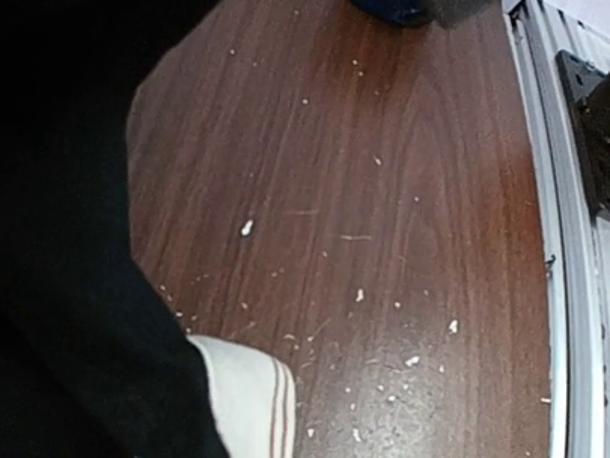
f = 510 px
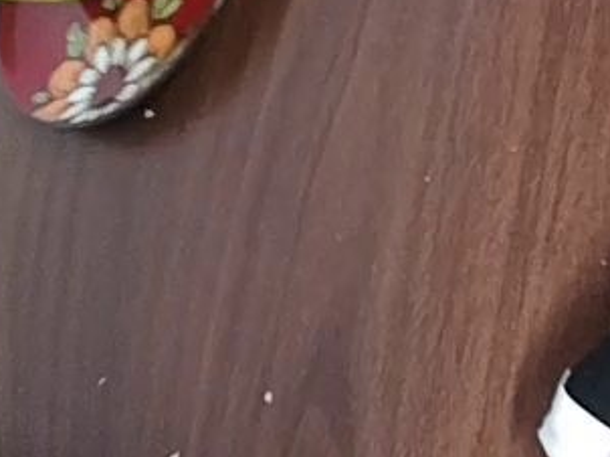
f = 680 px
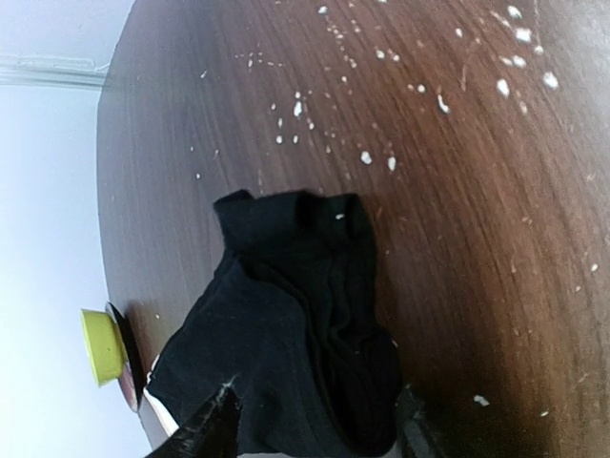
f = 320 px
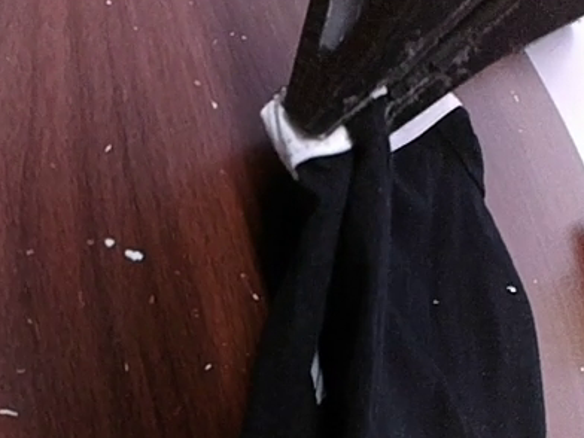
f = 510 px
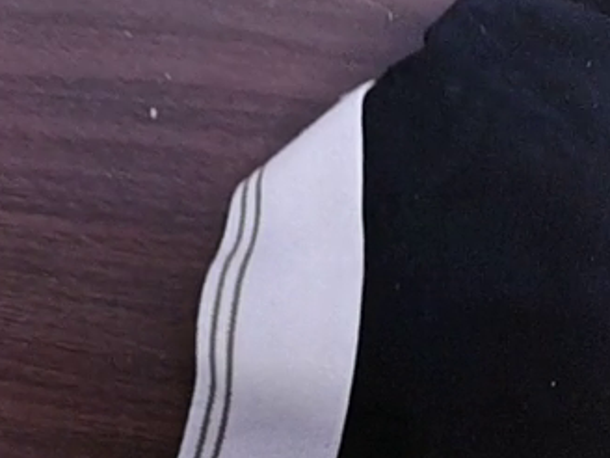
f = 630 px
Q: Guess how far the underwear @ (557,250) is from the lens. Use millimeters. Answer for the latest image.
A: In camera coordinates, the underwear @ (557,250) has a depth of 160 mm.
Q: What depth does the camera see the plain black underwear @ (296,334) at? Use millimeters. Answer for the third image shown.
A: From the lens, the plain black underwear @ (296,334) is about 109 mm away.
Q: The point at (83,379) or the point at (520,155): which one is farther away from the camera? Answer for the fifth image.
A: Of the pair the point at (83,379) and the point at (520,155), the one farther out is the point at (520,155).
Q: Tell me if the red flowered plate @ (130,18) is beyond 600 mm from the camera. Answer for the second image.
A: no
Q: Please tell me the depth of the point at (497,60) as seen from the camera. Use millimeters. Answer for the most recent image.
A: The camera is separated from the point at (497,60) by 163 mm.
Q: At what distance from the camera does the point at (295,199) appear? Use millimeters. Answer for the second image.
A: From the lens, the point at (295,199) is about 235 mm away.
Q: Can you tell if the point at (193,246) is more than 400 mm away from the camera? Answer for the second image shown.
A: no
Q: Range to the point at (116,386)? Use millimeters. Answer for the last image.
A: The distance from the camera to the point at (116,386) is 134 mm.
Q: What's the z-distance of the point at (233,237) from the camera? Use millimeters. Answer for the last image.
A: The distance from the camera to the point at (233,237) is 145 mm.
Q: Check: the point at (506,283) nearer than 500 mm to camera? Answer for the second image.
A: yes
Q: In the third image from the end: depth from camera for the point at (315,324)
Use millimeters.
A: The z-distance from the camera to the point at (315,324) is 103 mm.
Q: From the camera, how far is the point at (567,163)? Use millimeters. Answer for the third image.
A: The image puts the point at (567,163) at a depth of 59 mm.
